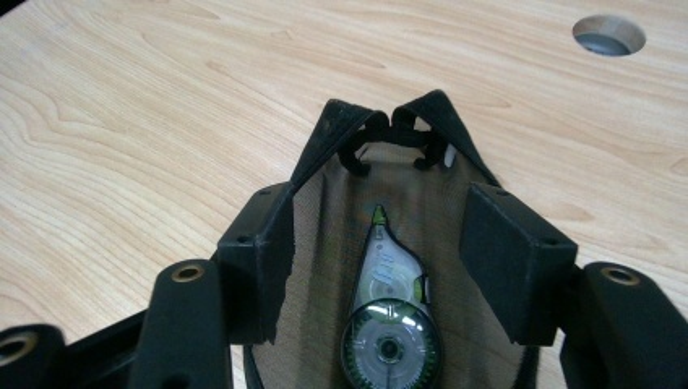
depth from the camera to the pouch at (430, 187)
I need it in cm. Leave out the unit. 22.1
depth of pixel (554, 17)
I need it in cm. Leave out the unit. 29.0
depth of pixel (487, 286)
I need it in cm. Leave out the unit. 8.9
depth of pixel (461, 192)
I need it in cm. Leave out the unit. 21.8
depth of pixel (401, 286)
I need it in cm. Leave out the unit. 17.8
